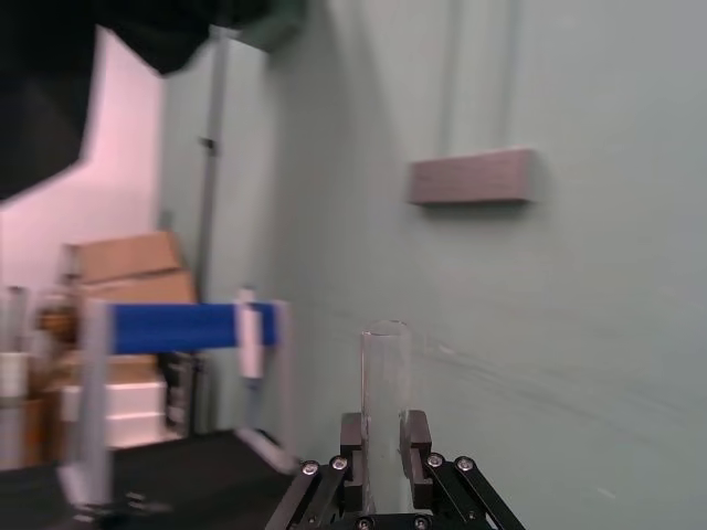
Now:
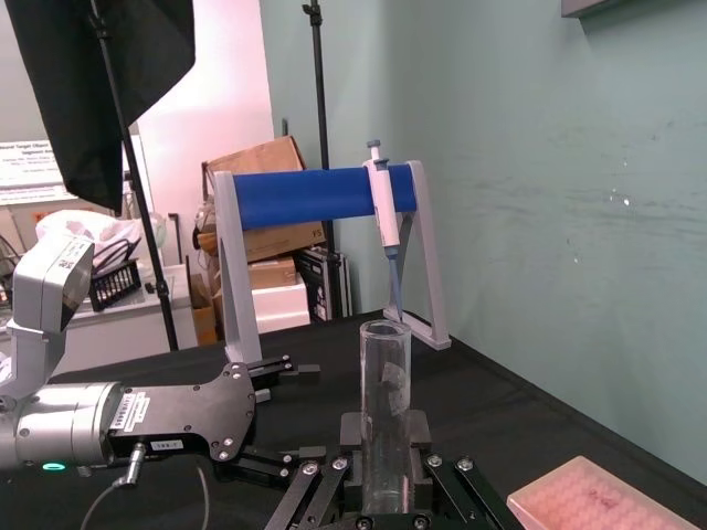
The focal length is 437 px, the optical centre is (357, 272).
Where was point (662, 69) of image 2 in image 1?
[470, 258]
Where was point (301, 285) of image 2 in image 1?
[158, 383]
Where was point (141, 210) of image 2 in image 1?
out of view
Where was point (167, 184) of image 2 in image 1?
[15, 255]
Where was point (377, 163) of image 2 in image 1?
[250, 305]
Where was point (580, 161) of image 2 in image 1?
[416, 312]
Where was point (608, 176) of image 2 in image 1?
[435, 327]
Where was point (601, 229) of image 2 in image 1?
[429, 368]
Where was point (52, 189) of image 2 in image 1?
out of view
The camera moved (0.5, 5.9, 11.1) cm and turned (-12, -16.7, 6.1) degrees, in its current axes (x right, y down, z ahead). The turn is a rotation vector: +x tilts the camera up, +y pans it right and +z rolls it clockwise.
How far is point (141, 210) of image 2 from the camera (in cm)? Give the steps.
Same point in image 1: out of view, so can't triangulate
Estimated depth ≈ 103.8 cm
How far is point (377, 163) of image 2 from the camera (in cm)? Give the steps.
Same point in image 1: (250, 305)
Lens distortion: small
Without the rotation = (250, 305) rotated by (12, 16.7, -6.1) degrees = (379, 217)
Disparity in y = 217 - 163 = 54 px
Pixels from centre = 217 - 272 = -55 px
Depth = (focal length * move down - pixels from centre * move ahead) / disparity = (437 * 5.9 - (-55) * 11.1) / 54 = (2578.3 - (-610.5)) / 54 = 3188.8 / 54 = 59.1 cm
